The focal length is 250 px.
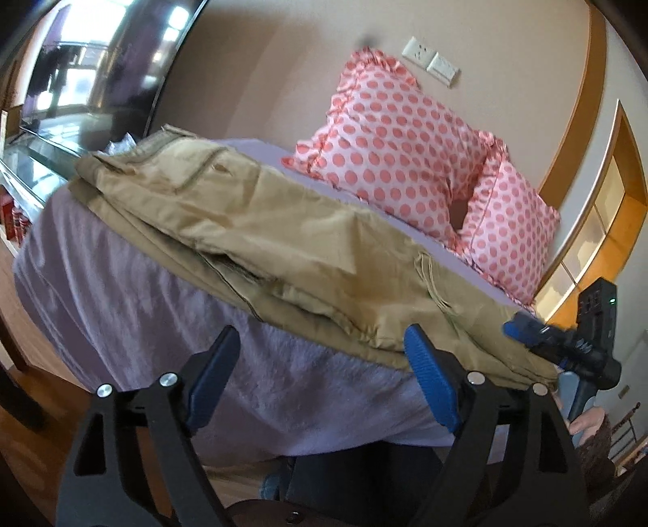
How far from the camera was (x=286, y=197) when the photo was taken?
23.4 cm

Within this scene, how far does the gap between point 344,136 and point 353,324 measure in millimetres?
475

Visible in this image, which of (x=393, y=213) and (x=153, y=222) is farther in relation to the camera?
(x=393, y=213)

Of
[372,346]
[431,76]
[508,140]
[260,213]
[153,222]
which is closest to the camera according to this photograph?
[153,222]

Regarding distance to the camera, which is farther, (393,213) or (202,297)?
(393,213)

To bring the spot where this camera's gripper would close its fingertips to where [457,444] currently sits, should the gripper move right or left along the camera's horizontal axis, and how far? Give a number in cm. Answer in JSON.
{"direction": "right", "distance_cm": 3.5}

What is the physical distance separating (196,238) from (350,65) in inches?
27.63

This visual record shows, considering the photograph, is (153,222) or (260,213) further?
(260,213)

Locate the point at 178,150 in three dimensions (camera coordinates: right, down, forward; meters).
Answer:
(-0.153, -0.121, 0.209)

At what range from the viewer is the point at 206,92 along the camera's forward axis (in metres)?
0.571

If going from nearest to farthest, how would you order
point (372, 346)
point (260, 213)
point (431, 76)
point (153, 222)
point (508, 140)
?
point (153, 222) → point (372, 346) → point (260, 213) → point (431, 76) → point (508, 140)

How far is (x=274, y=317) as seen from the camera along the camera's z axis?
0.426 ft

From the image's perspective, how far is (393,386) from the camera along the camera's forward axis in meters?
0.172

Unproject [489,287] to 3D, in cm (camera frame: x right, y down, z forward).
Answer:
(44.1, 5.8, 55.1)

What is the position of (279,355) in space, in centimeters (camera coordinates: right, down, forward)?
(-3.0, 6.3, 16.2)

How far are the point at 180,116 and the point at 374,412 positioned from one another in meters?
0.904

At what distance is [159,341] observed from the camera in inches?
5.78

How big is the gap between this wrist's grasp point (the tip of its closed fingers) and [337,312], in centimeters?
1.4

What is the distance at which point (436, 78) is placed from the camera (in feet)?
1.711

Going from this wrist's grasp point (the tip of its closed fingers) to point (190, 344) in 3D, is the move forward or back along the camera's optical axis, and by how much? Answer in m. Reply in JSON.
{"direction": "forward", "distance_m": 0.021}

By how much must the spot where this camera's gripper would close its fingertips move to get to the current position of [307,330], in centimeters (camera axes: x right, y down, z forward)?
(-0.8, 0.1, 0.5)

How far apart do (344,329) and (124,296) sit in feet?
0.496

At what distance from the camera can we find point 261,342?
6.12 inches

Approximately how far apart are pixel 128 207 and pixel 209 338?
10.1cm

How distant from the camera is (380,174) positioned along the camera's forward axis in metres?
0.502

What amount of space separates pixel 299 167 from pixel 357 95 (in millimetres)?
258

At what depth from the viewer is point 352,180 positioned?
0.495 meters
